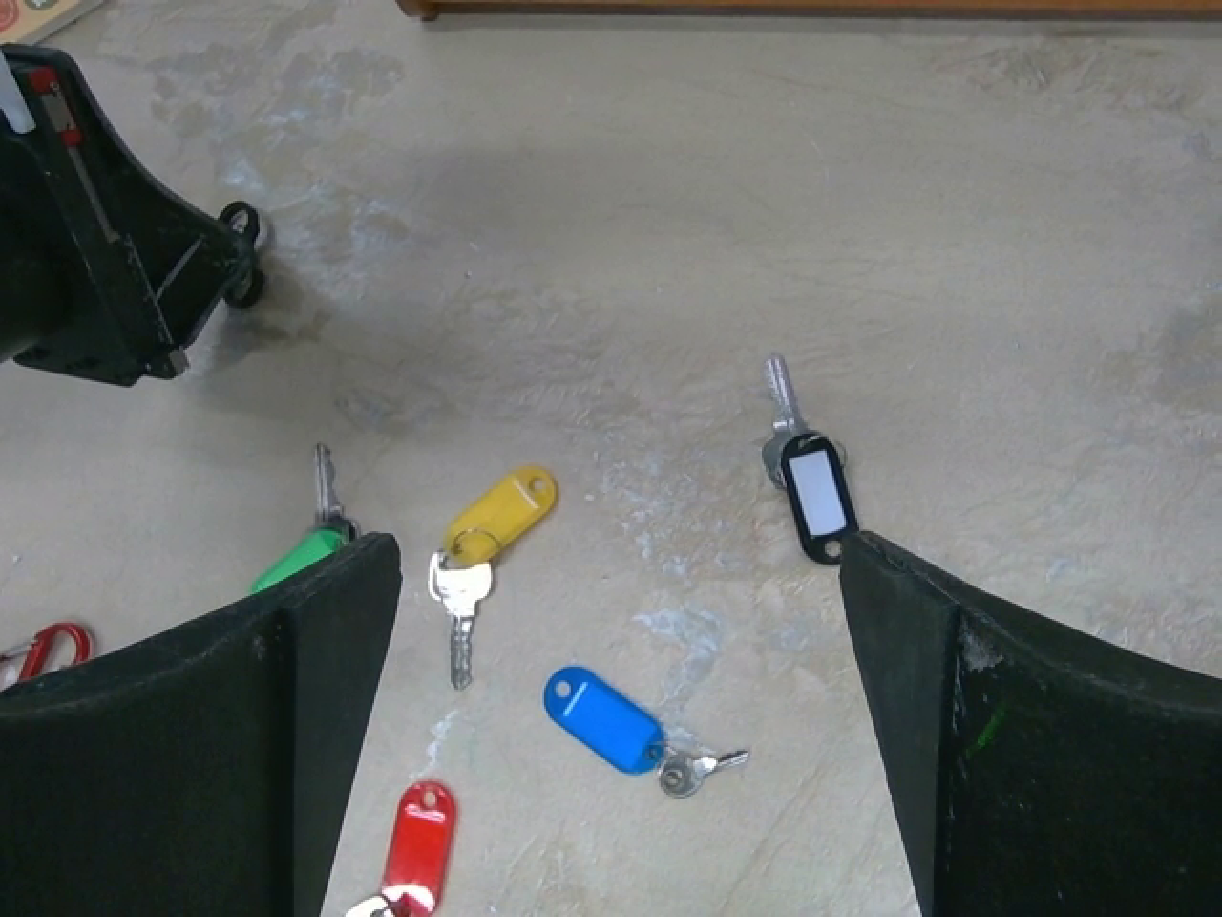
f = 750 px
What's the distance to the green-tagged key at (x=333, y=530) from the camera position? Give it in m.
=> Depth: 0.301 m.
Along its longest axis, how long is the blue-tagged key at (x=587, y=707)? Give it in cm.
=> About 5.0 cm, I think.
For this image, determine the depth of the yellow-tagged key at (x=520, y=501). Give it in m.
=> Maybe 0.291 m.
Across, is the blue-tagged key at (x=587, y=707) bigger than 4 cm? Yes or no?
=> no
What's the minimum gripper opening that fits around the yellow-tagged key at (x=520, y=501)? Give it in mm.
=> 21 mm wide.
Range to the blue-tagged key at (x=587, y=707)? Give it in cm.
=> The depth is 27.4 cm.
